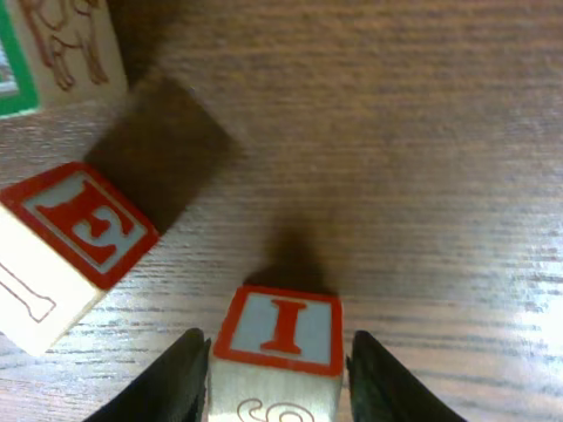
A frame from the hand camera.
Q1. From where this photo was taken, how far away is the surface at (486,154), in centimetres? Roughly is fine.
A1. About 9 centimetres.

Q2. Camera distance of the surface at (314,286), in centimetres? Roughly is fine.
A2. I'd estimate 11 centimetres.

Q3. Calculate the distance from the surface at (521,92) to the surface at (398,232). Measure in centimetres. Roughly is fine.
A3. Best guess: 4 centimetres.

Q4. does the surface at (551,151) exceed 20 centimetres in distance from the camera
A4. nope

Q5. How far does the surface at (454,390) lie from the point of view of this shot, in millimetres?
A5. Close to 114 millimetres.

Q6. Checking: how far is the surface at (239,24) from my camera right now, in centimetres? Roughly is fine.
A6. The camera is 8 centimetres from the surface at (239,24).

